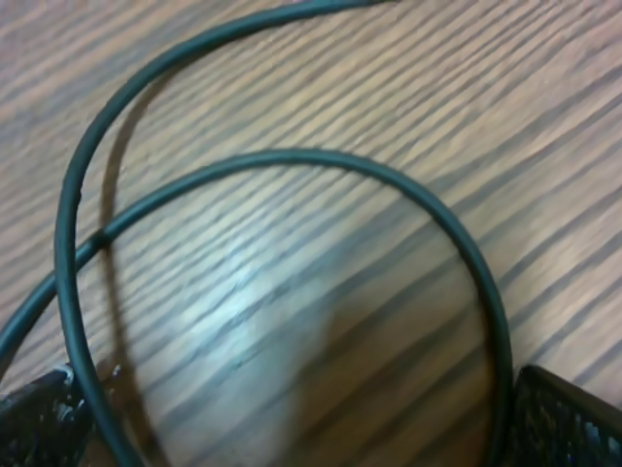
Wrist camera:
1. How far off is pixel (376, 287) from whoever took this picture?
4.1 in
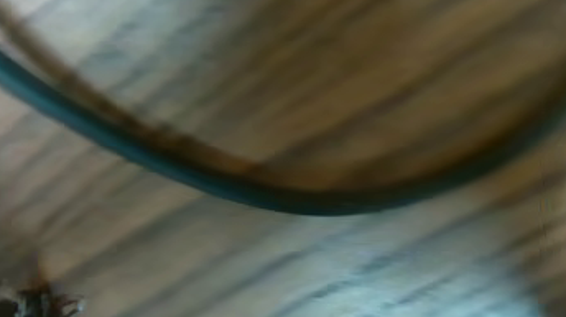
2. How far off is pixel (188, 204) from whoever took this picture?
3.6 in
